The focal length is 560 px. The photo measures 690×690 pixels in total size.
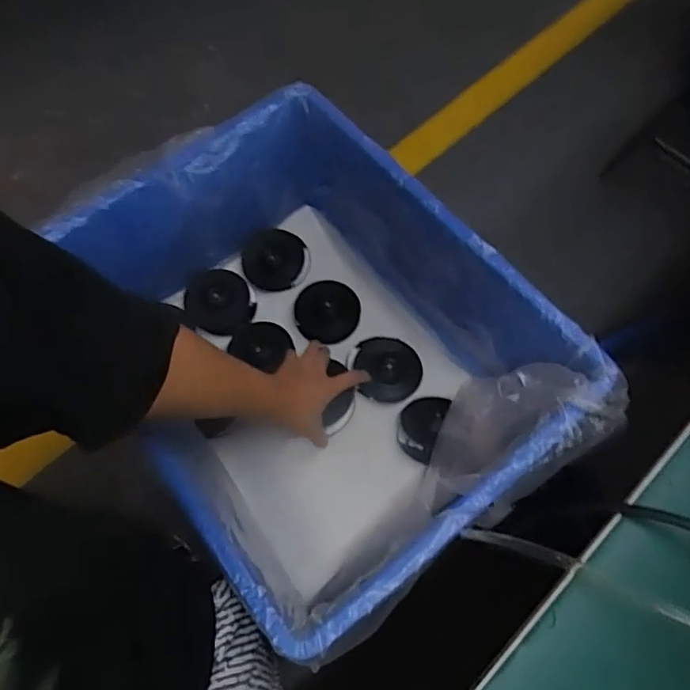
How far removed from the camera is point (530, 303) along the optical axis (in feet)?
1.969

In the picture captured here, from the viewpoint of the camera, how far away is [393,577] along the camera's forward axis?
0.477m

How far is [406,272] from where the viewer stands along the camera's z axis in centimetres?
79.7

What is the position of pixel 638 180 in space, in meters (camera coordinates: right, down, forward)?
(0.703, -0.396, 1.336)

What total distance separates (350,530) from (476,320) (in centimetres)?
30.1

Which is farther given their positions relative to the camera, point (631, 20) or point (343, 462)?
point (631, 20)

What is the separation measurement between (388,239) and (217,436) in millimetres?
362

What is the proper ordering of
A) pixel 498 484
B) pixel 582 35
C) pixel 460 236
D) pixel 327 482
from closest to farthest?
pixel 498 484 < pixel 460 236 < pixel 327 482 < pixel 582 35

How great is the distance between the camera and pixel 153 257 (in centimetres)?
78.1

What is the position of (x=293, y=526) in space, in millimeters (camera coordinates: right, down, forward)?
(-61, 218, 670)

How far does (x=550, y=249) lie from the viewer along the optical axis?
145.1cm

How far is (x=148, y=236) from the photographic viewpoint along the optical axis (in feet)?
2.459

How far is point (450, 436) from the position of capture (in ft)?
2.217

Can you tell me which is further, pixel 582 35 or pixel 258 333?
pixel 582 35

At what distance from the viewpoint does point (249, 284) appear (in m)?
0.857

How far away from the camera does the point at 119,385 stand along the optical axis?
445 millimetres

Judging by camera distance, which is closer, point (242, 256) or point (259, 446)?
point (259, 446)

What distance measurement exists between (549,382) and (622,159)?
1008 mm

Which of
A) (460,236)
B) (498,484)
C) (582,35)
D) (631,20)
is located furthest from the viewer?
(582,35)

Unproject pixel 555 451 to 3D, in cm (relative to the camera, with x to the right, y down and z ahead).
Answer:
(19.6, 9.9, 51.9)

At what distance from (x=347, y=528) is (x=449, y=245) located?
0.360 m

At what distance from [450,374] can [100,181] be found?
0.519 m

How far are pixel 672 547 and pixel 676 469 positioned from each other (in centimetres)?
4.9
